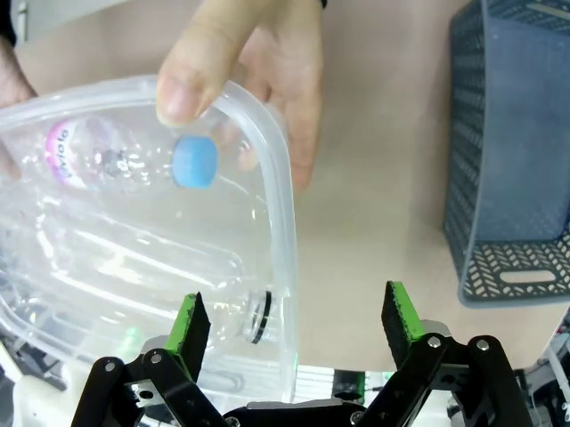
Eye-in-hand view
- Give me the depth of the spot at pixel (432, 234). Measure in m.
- 0.383 m or so.
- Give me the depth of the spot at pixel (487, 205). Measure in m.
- 0.351 m or so.
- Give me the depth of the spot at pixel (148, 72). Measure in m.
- 0.356 m or so.
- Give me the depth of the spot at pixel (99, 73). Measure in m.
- 0.366 m or so.
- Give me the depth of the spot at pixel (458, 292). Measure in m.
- 0.277 m or so.
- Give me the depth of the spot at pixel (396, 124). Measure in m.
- 0.335 m or so.
